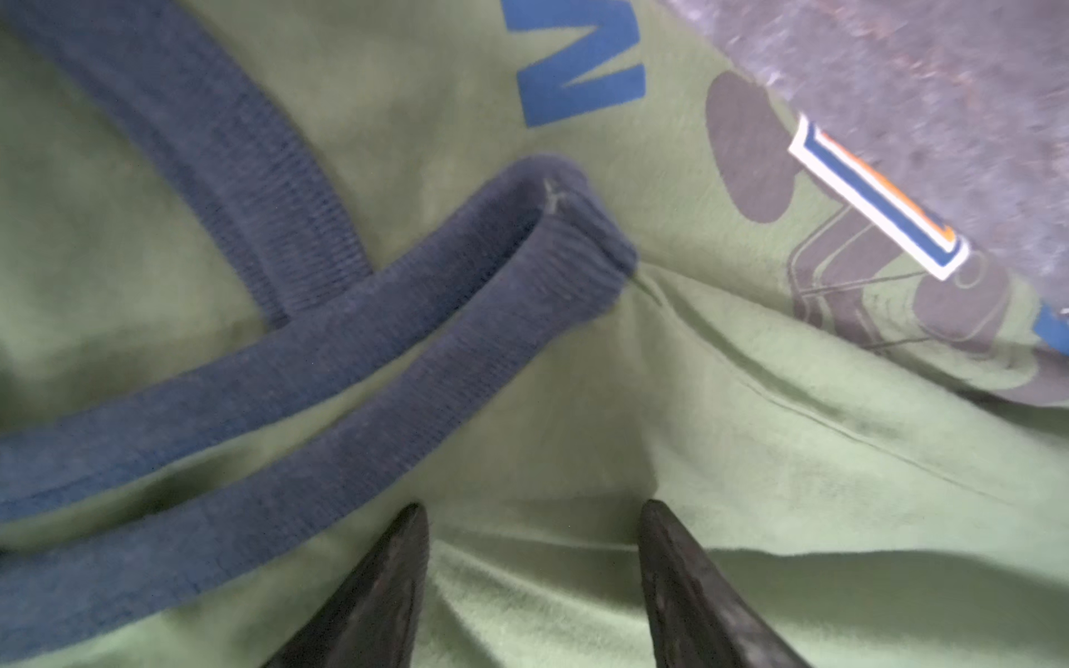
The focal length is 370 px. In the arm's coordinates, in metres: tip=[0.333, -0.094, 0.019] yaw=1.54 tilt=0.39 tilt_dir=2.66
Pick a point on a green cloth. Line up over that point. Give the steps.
Green cloth: at (870, 490)
Going straight down, the gripper lands at: (529, 533)
Error right in the picture ≈ 0.098 m
Error up in the picture ≈ 0.004 m
Picture right, in the arm's axes = (cos(yaw), sin(yaw)) = (cos(1.54), sin(1.54)) = (0.031, 1.000)
Picture up, in the arm's axes = (-sin(yaw), cos(yaw)) = (-1.000, 0.031)
Move = error right × picture right + error up × picture up = 0.098 × (0.031, 1.000) + 0.004 × (-1.000, 0.031) = (-0.001, 0.098) m
Target = tip + move = (0.333, -0.094) + (-0.001, 0.098) = (0.332, 0.004) m
Length of the move = √((-0.001)² + 0.098²) = 0.098 m
Lined up to begin with (within 0.02 m)? 0.098 ≥ 0.02, so no
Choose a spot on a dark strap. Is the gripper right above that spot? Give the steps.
Dark strap: at (135, 49)
Going straight down, the gripper lands at: (529, 533)
Error right in the picture ≈ -0.076 m
Error up in the picture ≈ 0.101 m
Picture right, in the arm's axes = (cos(yaw), sin(yaw)) = (cos(1.54), sin(1.54)) = (0.031, 1.000)
Picture up, in the arm's axes = (-sin(yaw), cos(yaw)) = (-1.000, 0.031)
Move = error right × picture right + error up × picture up = -0.076 × (0.031, 1.000) + 0.101 × (-1.000, 0.031) = (-0.103, -0.073) m
Target = tip + move = (0.333, -0.094) + (-0.103, -0.073) = (0.230, -0.167) m
Length of the move = √((-0.103)² + (-0.073)²) = 0.126 m
Lined up (within 0.02 m)? 0.126 ≥ 0.02, so no
